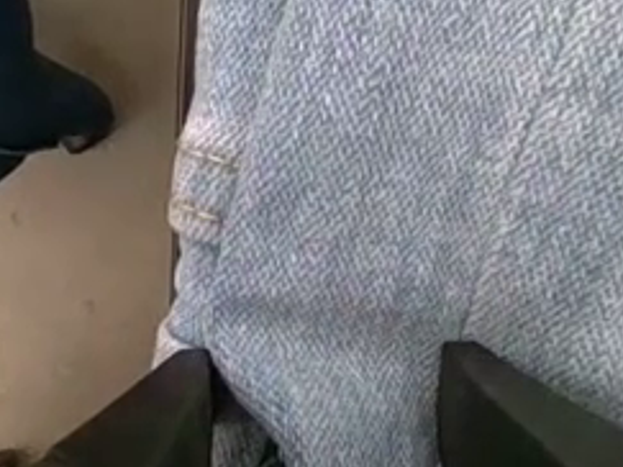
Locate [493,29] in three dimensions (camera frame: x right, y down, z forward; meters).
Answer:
(0.021, -0.024, 0.100)

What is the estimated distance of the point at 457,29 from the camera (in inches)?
3.95

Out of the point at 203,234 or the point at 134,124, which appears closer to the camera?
the point at 203,234

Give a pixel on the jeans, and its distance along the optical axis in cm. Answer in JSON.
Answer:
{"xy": [262, 458], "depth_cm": 11.0}

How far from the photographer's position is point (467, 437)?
0.097 meters

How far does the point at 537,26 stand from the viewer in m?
0.099

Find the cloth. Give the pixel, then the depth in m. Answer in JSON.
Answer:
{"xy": [324, 452], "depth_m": 0.105}

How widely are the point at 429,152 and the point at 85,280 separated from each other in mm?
879

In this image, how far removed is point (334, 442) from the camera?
0.105 meters

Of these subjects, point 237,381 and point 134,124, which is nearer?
point 237,381

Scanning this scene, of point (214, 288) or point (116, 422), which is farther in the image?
point (214, 288)

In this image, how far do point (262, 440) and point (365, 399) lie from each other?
0.049 ft

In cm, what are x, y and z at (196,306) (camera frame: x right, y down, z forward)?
(-1.5, 1.0, 10.8)

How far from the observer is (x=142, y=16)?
88.6 cm

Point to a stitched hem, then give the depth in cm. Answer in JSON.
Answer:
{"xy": [201, 170], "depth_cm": 10.7}

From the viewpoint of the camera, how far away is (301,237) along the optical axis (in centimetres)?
10.5

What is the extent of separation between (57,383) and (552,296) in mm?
929

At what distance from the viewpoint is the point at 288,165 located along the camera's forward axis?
0.338 ft

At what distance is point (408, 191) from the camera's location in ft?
0.338

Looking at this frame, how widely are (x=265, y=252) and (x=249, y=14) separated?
0.099 ft
